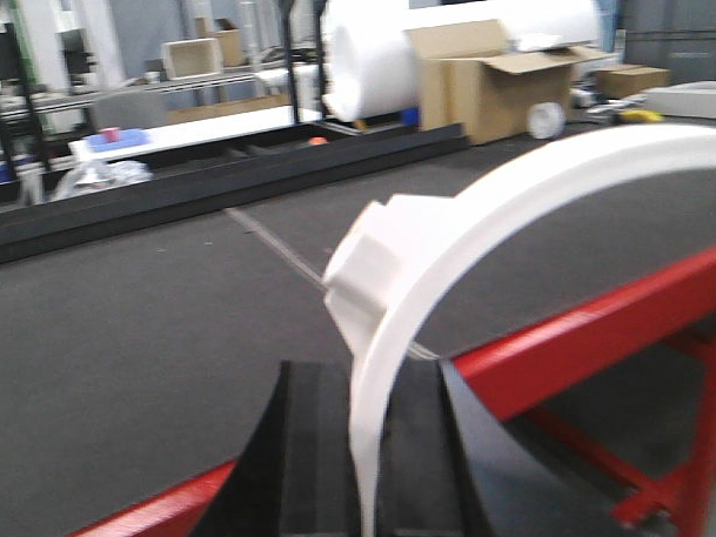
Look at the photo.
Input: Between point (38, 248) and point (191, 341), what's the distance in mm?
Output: 591
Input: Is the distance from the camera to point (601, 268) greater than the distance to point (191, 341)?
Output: yes
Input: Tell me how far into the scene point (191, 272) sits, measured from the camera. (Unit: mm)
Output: 1023
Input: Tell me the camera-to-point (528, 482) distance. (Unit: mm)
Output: 75
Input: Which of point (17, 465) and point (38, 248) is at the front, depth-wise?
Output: point (17, 465)
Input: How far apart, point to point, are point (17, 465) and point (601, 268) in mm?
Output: 845
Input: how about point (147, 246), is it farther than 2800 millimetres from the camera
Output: no
